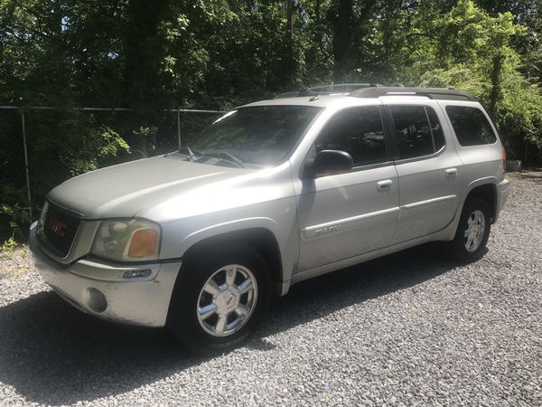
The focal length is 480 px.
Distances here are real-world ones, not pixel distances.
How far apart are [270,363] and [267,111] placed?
7.55ft

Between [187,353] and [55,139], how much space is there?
3.91 m

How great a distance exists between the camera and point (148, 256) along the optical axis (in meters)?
3.02

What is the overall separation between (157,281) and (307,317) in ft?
5.17

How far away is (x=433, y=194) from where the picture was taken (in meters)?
4.82

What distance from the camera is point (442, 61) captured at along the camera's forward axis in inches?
550

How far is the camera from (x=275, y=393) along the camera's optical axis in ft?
9.85

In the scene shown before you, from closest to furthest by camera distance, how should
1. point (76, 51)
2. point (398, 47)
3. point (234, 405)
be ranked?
point (234, 405)
point (76, 51)
point (398, 47)

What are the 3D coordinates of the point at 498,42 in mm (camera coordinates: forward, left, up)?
(13031, -6191, 4369)

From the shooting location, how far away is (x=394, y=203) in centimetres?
443

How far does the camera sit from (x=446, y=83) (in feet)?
39.9

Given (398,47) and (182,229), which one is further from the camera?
(398,47)

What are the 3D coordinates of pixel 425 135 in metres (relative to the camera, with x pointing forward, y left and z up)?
(4.90, -1.58, 0.70)

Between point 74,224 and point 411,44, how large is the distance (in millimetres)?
12603

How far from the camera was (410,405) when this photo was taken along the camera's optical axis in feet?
9.54

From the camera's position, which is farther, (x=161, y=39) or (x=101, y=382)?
(x=161, y=39)

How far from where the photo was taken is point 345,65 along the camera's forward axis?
12828 millimetres

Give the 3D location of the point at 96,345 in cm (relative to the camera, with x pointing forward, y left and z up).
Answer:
(357, 130, -105)

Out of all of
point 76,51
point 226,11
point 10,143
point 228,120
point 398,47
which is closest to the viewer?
point 228,120

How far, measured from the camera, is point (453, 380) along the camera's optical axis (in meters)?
3.18

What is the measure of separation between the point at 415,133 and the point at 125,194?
9.66 feet

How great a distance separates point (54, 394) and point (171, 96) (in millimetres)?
5632
